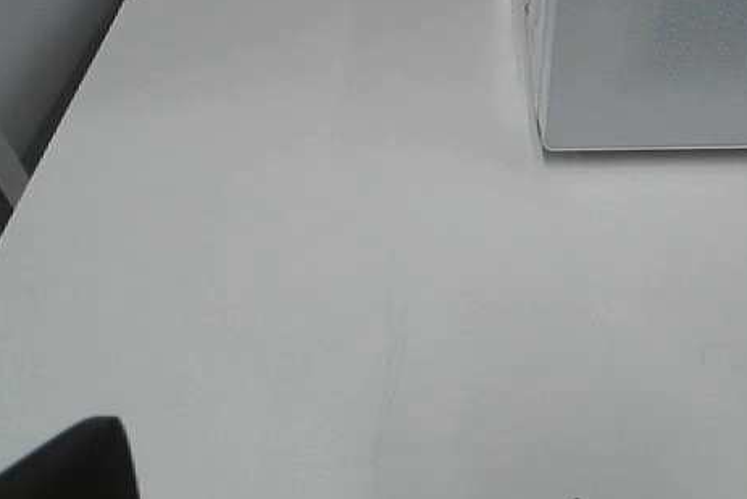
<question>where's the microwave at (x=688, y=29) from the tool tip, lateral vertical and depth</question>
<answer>13.6 centimetres to the right; 3.6 centimetres up; 36.7 centimetres forward.</answer>
